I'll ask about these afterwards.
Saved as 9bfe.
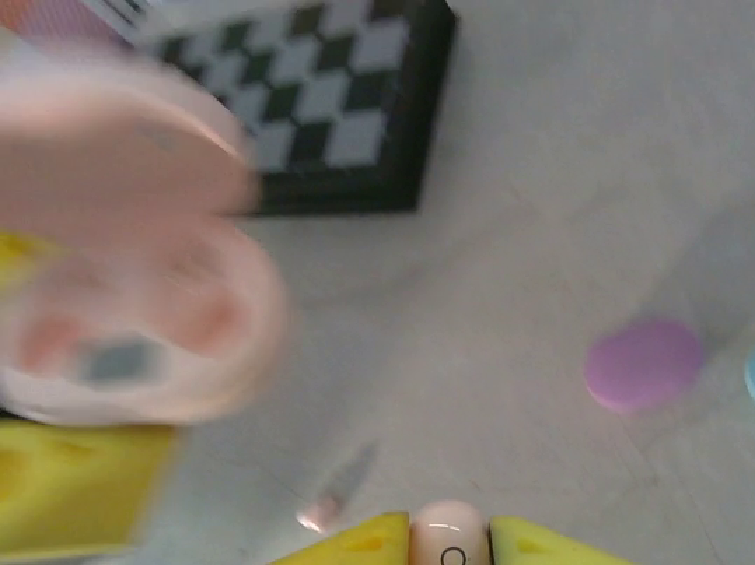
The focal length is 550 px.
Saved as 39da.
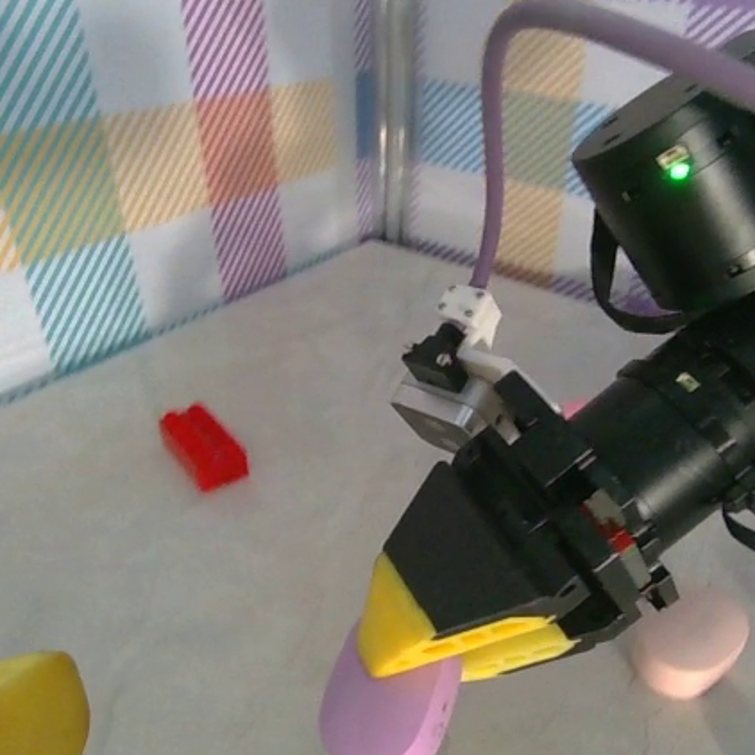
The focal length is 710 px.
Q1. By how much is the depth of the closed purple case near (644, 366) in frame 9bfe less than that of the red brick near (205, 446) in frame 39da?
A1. 5.9 inches

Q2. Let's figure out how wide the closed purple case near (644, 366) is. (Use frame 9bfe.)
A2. 1.7 inches

